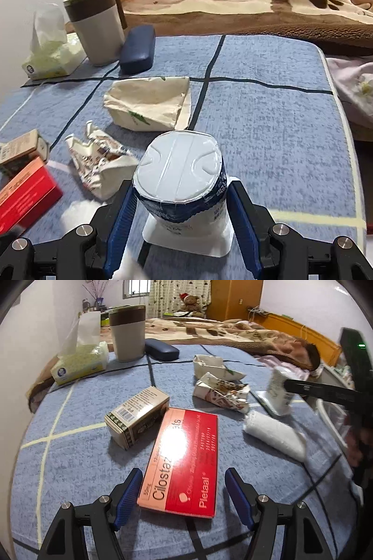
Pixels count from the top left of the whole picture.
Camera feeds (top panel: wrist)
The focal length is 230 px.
object width the flattened carton near (150, 102) (millimeters)	98
Euclidean distance the upside-down white yogurt cup near (180, 181) to the flattened carton near (150, 102) (millimeters)	171
